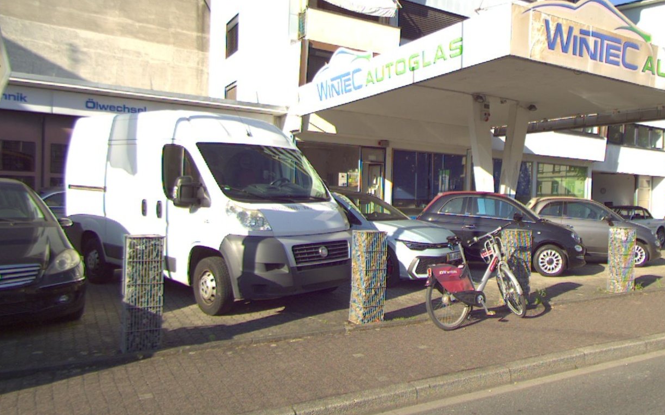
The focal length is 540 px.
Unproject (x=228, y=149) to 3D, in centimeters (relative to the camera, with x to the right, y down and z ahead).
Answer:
(-149, -80, 812)

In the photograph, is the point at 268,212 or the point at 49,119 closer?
the point at 268,212

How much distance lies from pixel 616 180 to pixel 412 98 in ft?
63.1

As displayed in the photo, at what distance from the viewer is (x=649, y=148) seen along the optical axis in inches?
1026

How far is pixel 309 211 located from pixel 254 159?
7.10 feet

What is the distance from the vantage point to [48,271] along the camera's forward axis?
19.4 feet

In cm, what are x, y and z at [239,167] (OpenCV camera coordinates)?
(-137, -58, 834)

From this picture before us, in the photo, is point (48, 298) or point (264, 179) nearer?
point (48, 298)

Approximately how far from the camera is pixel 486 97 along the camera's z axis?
1454cm

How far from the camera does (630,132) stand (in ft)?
92.0

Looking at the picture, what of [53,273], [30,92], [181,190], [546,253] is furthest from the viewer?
[30,92]

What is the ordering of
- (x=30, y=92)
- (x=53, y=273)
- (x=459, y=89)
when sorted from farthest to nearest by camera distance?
(x=30, y=92) → (x=459, y=89) → (x=53, y=273)

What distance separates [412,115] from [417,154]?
1.77m

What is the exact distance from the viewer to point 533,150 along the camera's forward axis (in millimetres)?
21989

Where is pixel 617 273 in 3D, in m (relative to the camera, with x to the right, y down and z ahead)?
(4.55, 1.02, 8.12)

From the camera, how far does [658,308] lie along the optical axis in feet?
22.0

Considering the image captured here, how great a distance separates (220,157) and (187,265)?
2.01 meters

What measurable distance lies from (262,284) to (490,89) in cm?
953

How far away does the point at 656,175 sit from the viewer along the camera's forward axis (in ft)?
88.3

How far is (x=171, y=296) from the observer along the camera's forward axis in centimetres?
725

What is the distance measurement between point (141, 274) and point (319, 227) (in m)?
2.35

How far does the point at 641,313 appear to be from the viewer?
252 inches

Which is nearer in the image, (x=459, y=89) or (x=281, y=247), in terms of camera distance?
(x=281, y=247)
